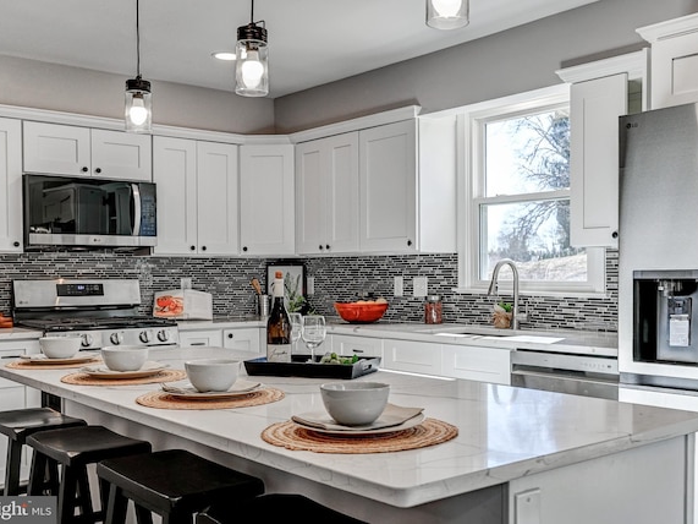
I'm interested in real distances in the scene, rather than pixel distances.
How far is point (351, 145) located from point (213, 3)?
59.9 inches

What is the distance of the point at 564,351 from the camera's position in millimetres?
3577

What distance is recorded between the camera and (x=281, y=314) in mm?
2676

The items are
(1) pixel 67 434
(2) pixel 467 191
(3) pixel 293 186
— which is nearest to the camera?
(1) pixel 67 434

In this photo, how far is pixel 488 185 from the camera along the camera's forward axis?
15.9 ft

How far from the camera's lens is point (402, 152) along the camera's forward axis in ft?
15.9

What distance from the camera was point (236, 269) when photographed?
6.05 m

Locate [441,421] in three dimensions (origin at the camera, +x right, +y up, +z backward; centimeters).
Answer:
(20, -35, -172)

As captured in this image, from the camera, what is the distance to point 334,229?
213 inches

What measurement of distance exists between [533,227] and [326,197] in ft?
5.05

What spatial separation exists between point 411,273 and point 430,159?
2.72ft

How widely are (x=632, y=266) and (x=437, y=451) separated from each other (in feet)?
6.35

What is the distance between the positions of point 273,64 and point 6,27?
161 centimetres

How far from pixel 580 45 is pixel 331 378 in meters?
2.48

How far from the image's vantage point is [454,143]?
195 inches

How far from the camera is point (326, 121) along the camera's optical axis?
5695mm

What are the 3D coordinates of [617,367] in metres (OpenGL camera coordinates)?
(1.15, -0.45, -3.32)

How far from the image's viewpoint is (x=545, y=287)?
445 cm

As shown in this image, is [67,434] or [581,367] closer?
[67,434]

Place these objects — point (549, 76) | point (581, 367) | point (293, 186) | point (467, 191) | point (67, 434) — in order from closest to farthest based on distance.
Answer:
point (67, 434) < point (581, 367) < point (549, 76) < point (467, 191) < point (293, 186)

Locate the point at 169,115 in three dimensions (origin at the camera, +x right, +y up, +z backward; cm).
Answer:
(-129, 105, -563)

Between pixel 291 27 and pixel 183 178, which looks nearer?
pixel 291 27
